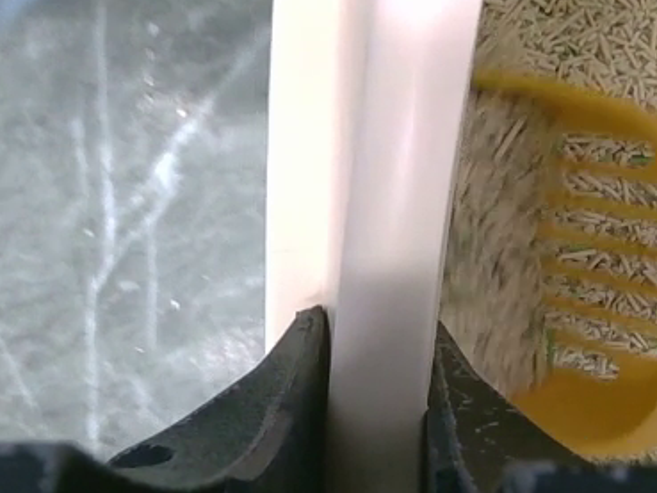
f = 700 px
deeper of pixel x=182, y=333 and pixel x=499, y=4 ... pixel x=182, y=333
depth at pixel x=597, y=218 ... 23.4 cm
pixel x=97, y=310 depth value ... 33.6 cm
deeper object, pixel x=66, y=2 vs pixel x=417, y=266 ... pixel x=66, y=2
